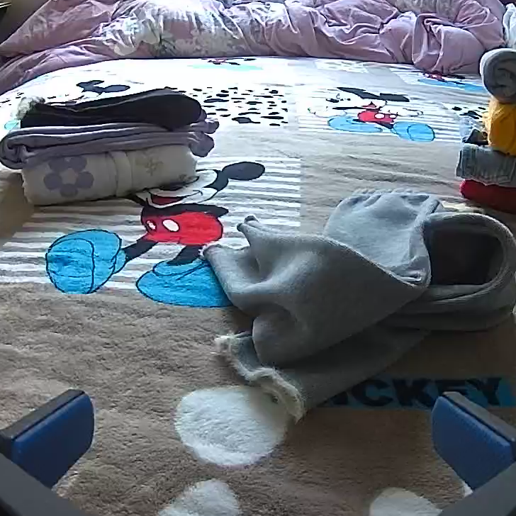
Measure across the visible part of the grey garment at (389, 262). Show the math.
True span ≈ 22.3 cm
Opposite edges: (216, 344), (487, 216)
Apparent span = √((487 - 216)² + (344 - 216)²) = 300 px
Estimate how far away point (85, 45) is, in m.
1.421
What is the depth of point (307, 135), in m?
0.810
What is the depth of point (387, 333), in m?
0.380
